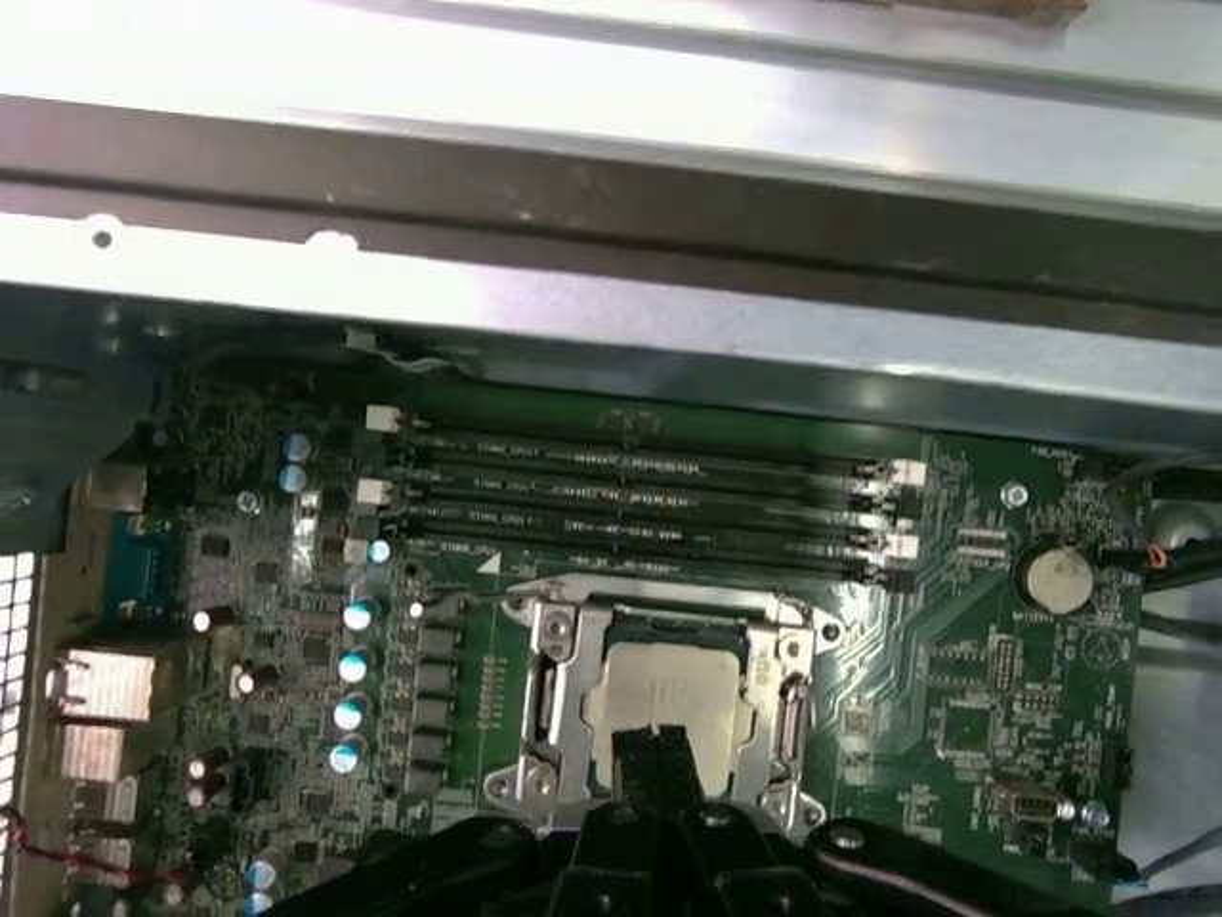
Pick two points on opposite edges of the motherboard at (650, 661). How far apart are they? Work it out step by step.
Real size ≈ 30.2 cm
Endpoints: (95, 632), (1131, 687)
Size in the image = √((1131 − 95)² + (687 − 632)²) = 1037 px
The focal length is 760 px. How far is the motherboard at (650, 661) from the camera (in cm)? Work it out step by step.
Depth = focal length × real size / size in the image = 760 × 30.2 / 1037 = 22.1 cm
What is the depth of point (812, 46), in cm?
25.0
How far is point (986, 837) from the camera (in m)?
0.229
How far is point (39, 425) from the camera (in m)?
0.148
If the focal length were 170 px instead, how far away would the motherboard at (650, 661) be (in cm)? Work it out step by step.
Depth = focal length × real size / size in the image = 170 × 30.2 / 1037 = 5.0 cm
